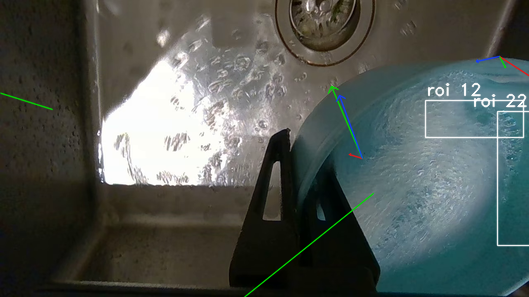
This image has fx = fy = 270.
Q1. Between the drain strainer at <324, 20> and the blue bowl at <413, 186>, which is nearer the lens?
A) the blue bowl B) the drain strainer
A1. A

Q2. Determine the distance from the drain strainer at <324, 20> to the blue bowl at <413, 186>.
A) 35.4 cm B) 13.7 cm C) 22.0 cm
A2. C

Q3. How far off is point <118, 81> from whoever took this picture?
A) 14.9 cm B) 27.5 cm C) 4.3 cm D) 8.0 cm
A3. B

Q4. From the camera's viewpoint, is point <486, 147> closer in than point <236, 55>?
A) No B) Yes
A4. B

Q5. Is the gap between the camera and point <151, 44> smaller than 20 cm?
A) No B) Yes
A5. A

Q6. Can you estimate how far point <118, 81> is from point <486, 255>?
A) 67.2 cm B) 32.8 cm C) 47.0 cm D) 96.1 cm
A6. B

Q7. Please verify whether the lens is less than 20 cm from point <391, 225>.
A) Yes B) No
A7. A

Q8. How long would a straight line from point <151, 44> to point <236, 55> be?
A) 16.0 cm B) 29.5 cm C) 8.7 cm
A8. C

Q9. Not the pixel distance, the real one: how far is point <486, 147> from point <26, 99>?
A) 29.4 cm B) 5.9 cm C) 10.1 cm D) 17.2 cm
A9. A

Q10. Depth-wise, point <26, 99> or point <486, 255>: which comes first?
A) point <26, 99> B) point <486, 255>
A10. B

